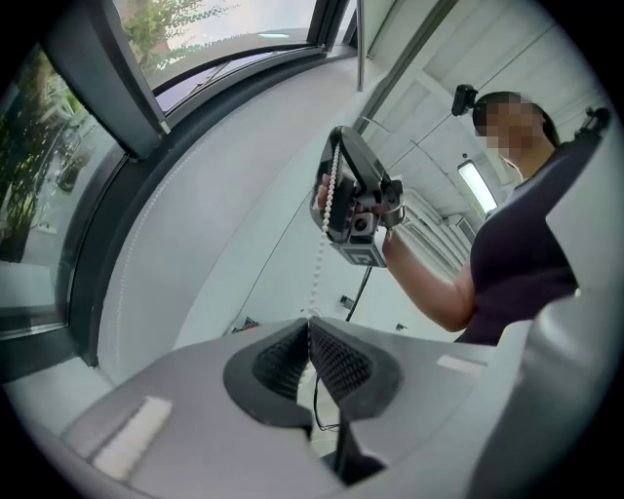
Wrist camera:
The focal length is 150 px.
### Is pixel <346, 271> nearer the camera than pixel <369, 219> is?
nope

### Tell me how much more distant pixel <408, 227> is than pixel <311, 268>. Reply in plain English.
It's 0.37 m farther away.

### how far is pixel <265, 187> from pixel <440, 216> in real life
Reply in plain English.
Approximately 2.79 m.

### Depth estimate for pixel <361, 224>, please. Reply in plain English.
It's 0.18 m away.

